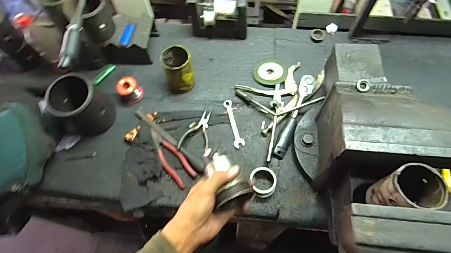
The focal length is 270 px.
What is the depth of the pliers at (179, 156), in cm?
67.4
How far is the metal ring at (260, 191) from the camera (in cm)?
62.3
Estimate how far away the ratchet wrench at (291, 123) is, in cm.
69.9
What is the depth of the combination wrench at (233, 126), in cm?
71.1
